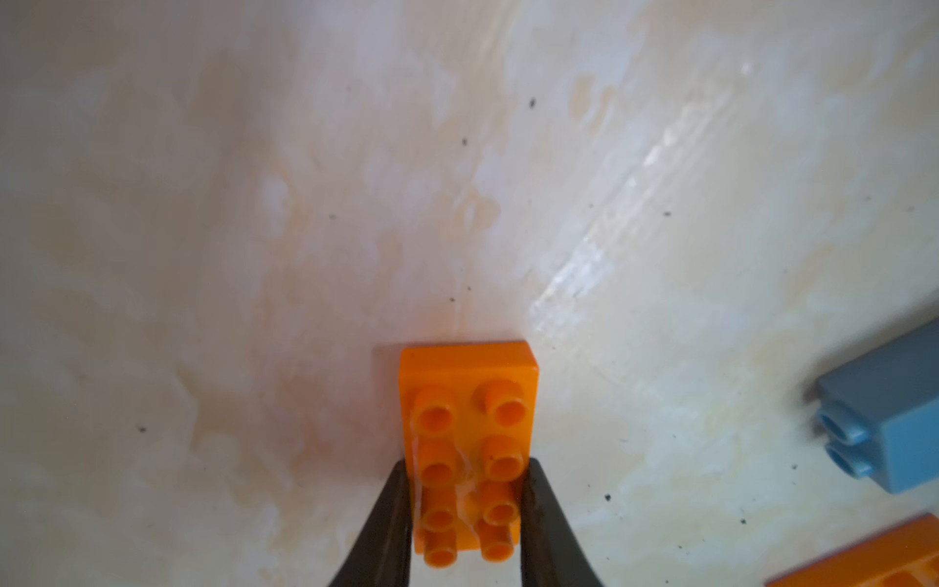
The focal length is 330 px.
The flat orange brick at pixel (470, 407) within 6.6 centimetres of the fingers' ends? Reply YES or NO. YES
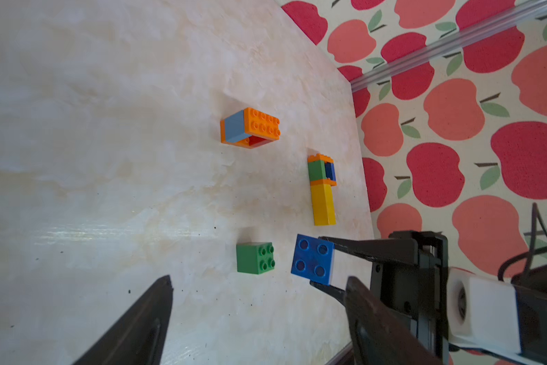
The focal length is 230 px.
The blue brick at pixel (313, 259) within 4.9 centimetres of the fingers' ends? Reply YES or NO. NO
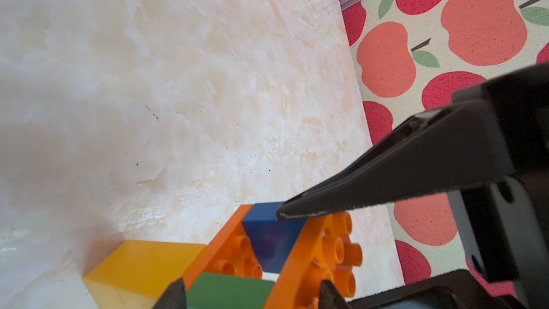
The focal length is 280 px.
The yellow brick at pixel (136, 270) within 4 centimetres of the fingers' ends? Reply YES or NO. NO
